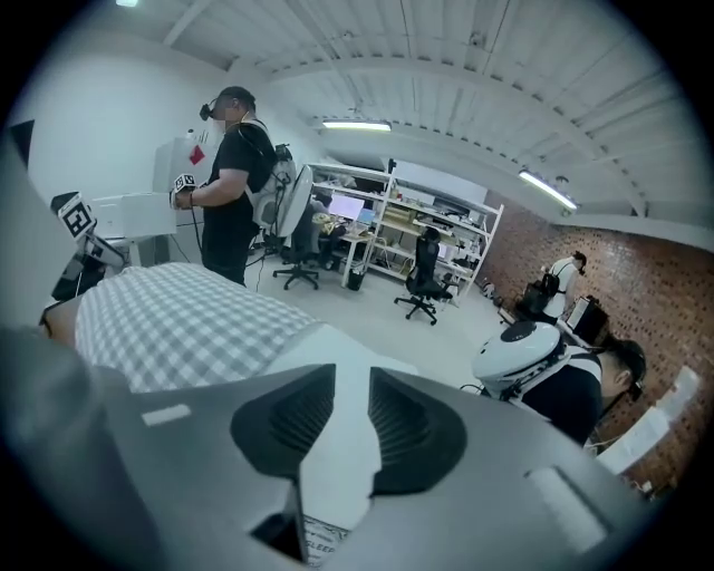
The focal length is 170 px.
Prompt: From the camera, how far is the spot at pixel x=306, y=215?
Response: 191.0 cm

